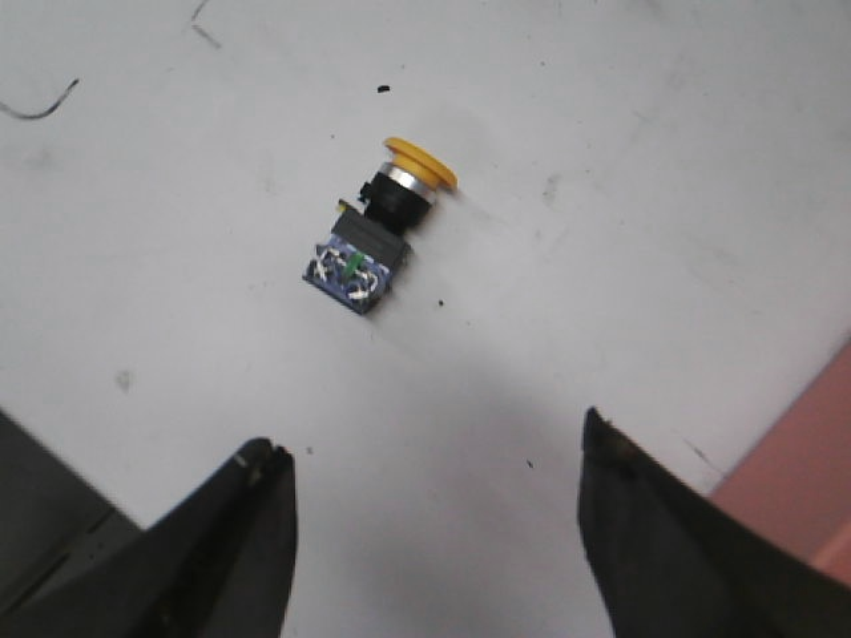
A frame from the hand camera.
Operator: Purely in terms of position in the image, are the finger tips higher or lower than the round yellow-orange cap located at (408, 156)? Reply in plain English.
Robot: The finger tips are lower in the image.
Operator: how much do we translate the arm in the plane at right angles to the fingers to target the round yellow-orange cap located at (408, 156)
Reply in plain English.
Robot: Slide 0.010 m left and 0.032 m up.
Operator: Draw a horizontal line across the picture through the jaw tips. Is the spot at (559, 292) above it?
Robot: Yes.
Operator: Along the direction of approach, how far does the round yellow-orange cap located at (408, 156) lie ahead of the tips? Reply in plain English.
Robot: Looks like 0.186 m.
